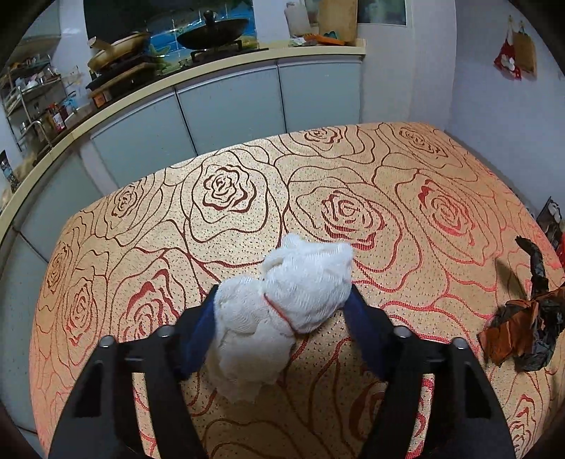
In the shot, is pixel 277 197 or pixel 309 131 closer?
pixel 277 197

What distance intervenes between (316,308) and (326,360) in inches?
1.52

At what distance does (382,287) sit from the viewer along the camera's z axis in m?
0.123

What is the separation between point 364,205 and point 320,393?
14.0 cm

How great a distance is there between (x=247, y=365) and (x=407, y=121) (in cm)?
87.8

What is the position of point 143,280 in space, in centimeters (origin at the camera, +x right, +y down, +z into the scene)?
(-11.0, 3.7, 14.5)

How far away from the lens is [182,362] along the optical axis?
0.064 metres

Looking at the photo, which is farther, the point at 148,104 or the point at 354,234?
the point at 148,104

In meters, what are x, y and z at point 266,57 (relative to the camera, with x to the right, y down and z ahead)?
(-0.054, -0.610, 0.567)

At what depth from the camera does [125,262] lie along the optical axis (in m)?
0.159

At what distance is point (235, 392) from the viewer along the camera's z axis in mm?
90

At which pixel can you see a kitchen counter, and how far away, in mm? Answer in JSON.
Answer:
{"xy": [212, 71], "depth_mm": 542}

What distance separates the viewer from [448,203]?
6.29 inches

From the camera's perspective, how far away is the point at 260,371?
0.284ft

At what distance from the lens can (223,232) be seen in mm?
167

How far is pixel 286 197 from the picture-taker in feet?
0.603

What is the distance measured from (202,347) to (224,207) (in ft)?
0.420

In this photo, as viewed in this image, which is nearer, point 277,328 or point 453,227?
point 277,328
